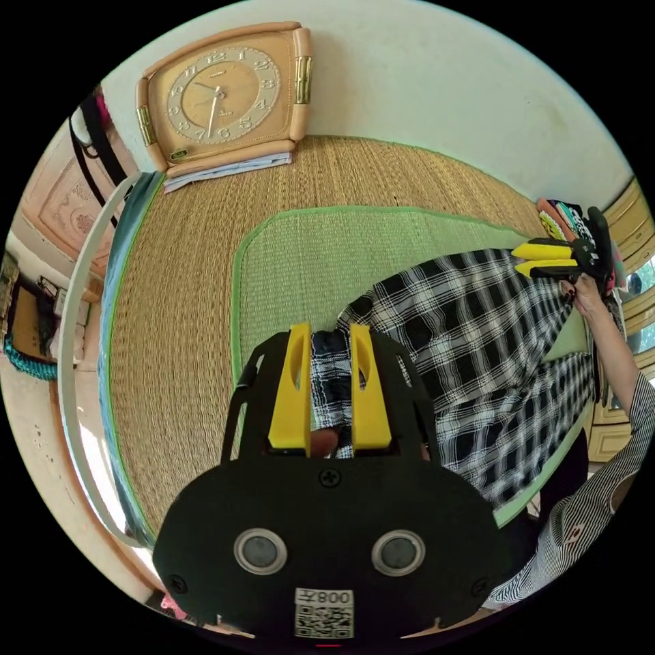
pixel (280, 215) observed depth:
28.0 cm
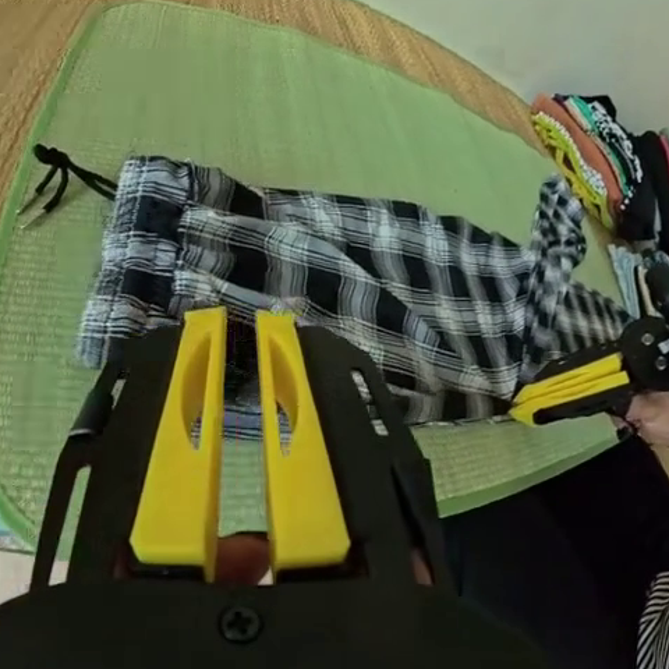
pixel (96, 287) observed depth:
22.5 cm
